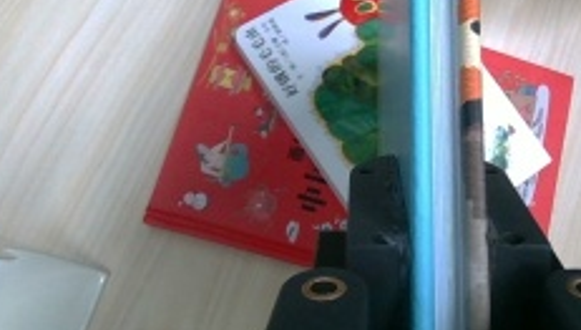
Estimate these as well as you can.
<question>quick q: the spot at (46, 311) under 0.2 metres from the cam? Write 1 for yes and 0 for no.</question>
<answer>0</answer>
<question>How far is the spot at (282, 212) from me, looking through this camera (m)?</question>
<answer>0.335</answer>
<question>Camera-to-spot at (137, 323) range (m)?</question>
<answer>0.328</answer>
<question>How far does the spot at (86, 172) lie from the point of view of this shot (m)?</question>
<answer>0.346</answer>
<question>From the camera, how far is the spot at (227, 69) (m)?</question>
<answer>0.352</answer>
<question>How far is the spot at (227, 69) located from the spot at (137, 323) (m)?</question>
<answer>0.160</answer>
<question>Length of the straight line joining the spot at (86, 172) and the spot at (84, 248) (m)?</question>
<answer>0.044</answer>
